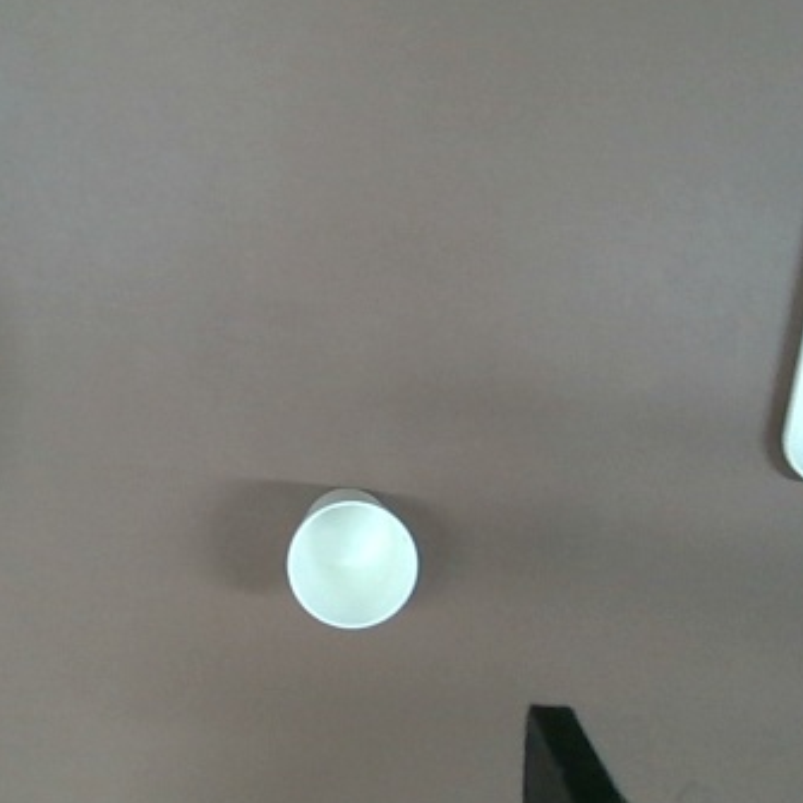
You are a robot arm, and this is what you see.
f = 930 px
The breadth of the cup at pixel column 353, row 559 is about seventy-six millimetres.
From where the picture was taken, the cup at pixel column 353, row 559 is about five hundred sixty-one millimetres away.
